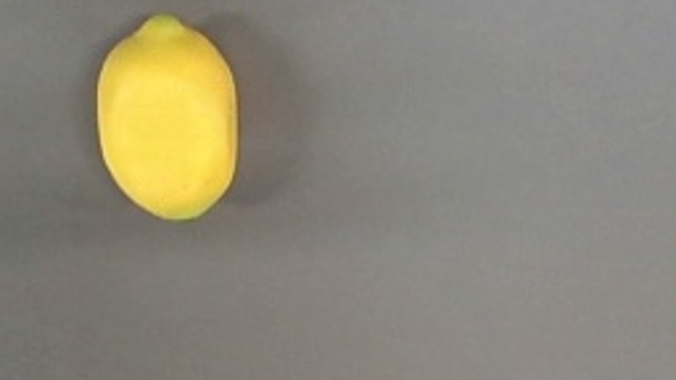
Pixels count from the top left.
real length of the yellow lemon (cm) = 8.8
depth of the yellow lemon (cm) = 43.3
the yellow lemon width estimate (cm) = 5.8
